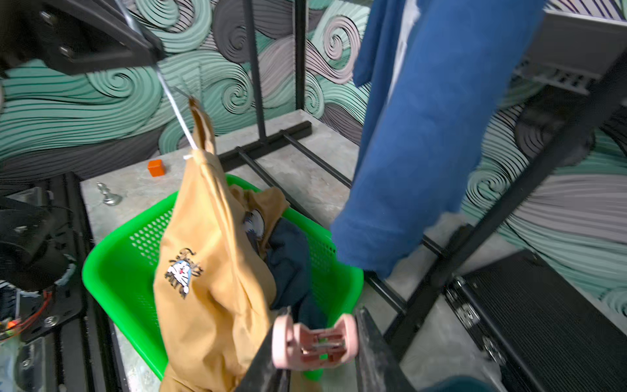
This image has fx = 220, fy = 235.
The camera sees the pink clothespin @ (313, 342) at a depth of 81 mm.
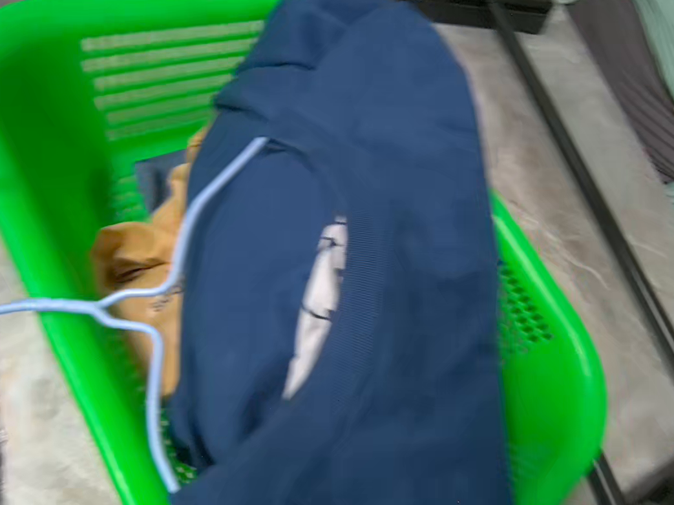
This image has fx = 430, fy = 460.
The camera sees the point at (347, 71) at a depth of 275 mm.
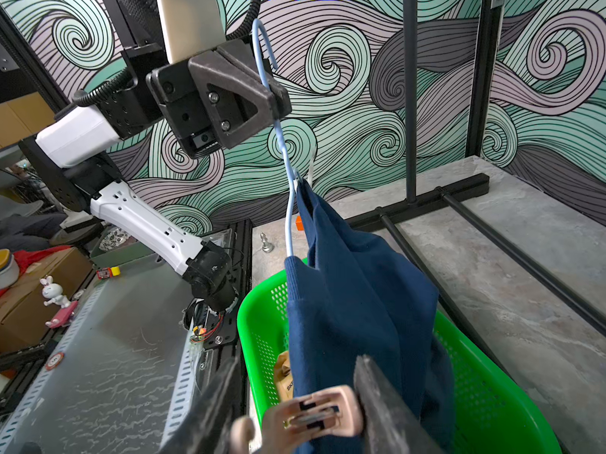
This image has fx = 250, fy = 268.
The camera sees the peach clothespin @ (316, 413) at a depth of 80 mm.
